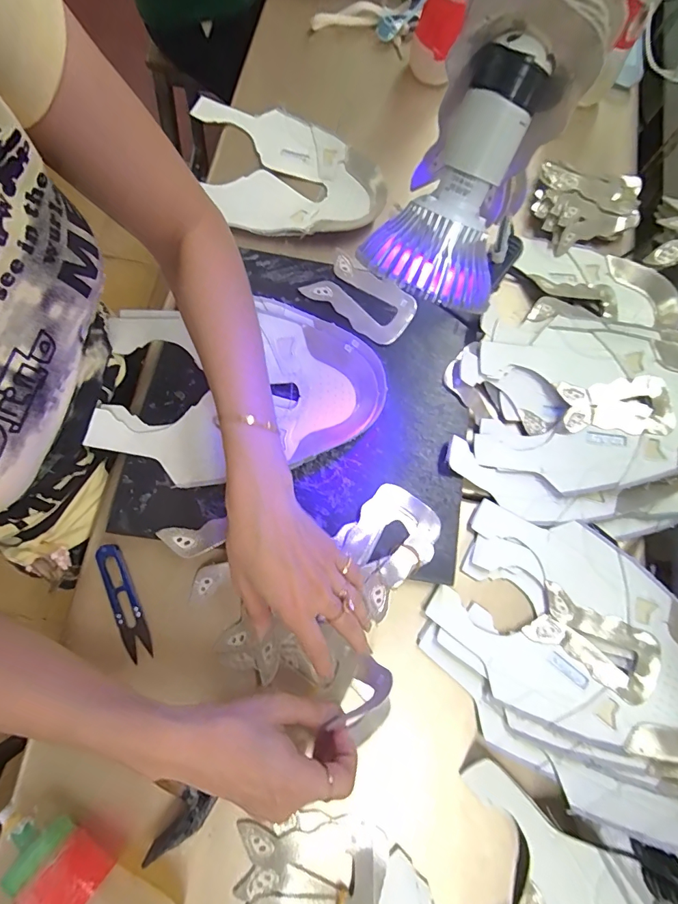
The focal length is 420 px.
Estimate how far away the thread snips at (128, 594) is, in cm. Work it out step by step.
Opposite edges: (99, 547), (137, 663)
Real span: about 10.6 cm
Span in the image = sqrt((137 - 99)^2 + (663 - 547)^2) = 122 px
Distance = focal length * real span / span in the image = 420 * 10.6 / 122 = 36.5 cm
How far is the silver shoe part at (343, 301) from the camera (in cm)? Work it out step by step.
Opposite edges: (308, 284), (393, 343)
Real span: about 10.7 cm
Span in the image = sqrt((393 - 308)^2 + (343 - 284)^2) = 103 px
Distance = focal length * real span / span in the image = 420 * 10.7 / 103 = 43.6 cm
